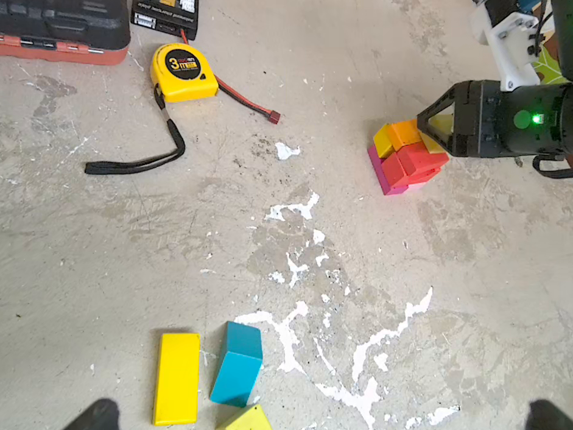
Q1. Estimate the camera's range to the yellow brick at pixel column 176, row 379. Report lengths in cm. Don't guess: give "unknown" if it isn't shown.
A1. 31 centimetres

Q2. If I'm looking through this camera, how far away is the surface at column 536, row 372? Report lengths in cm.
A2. 46 centimetres

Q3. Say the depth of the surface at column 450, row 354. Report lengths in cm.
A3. 43 centimetres

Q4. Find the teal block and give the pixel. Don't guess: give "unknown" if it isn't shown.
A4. column 238, row 364

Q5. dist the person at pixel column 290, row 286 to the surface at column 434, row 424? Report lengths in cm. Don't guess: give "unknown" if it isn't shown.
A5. unknown

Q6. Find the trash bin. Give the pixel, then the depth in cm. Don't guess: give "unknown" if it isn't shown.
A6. unknown

